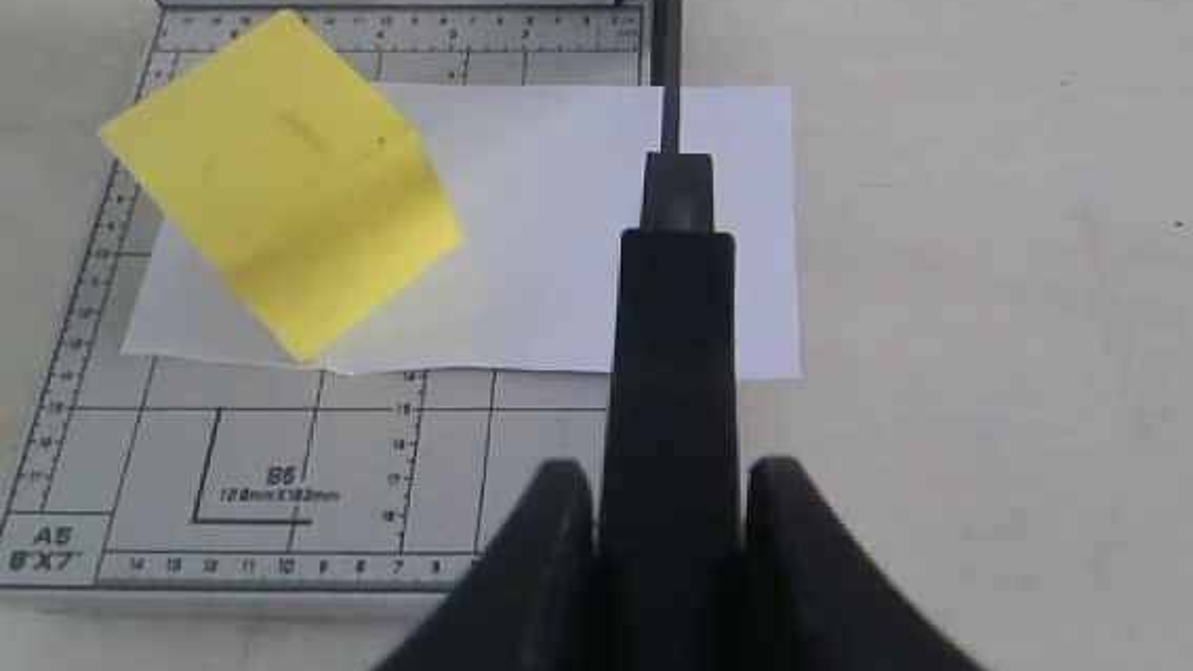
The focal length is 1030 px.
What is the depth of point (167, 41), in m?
0.363
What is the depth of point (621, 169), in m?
0.330
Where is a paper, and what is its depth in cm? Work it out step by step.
Position in the image: (301, 188)
Edge pixels: (206, 62), (382, 303)
Apparent size = √((382 − 206)² + (303 − 62)²) = 298 px
Actual size ≈ 8.1 cm
Depth = focal length × actual size / apparent size = 1030 × 8.1 / 298 = 28.0 cm
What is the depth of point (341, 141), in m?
0.268
